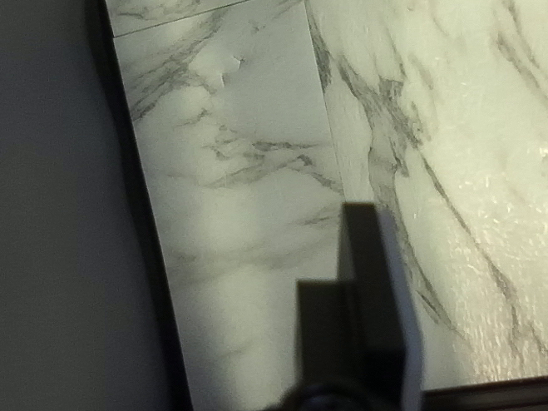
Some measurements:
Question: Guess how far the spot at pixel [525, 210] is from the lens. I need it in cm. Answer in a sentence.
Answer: From the lens, the spot at pixel [525, 210] is about 62.6 centimetres away.

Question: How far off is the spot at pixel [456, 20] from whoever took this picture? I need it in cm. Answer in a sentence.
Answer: Along the camera's viewing axis, the spot at pixel [456, 20] is 62.8 centimetres out.

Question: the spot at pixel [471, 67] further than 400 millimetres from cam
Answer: yep

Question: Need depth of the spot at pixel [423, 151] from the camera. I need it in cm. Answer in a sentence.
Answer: In this image, the depth of the spot at pixel [423, 151] is roughly 64.4 centimetres.

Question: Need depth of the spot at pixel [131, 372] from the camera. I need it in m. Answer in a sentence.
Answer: The spot at pixel [131, 372] lies at roughly 0.671 metres from the camera.

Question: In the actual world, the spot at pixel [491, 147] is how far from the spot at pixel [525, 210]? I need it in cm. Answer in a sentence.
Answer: A string stretched from the spot at pixel [491, 147] to the spot at pixel [525, 210] would measure 5.0 centimetres.

